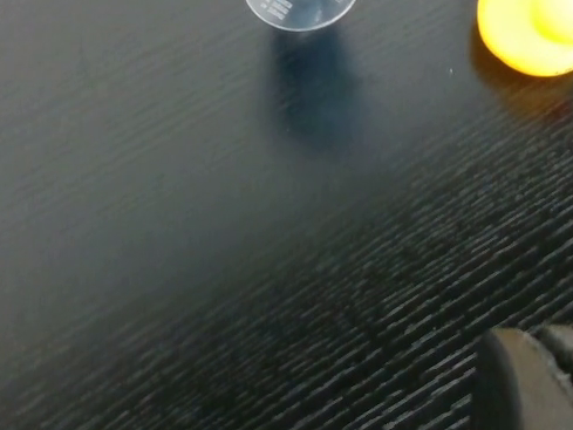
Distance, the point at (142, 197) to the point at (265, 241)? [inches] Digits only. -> 2.1
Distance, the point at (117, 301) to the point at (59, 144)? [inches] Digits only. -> 3.0
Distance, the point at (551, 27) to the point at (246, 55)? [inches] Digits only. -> 4.8
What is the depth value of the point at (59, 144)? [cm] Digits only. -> 29.6
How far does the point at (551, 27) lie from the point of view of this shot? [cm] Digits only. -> 26.4
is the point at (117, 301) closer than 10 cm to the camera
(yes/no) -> no
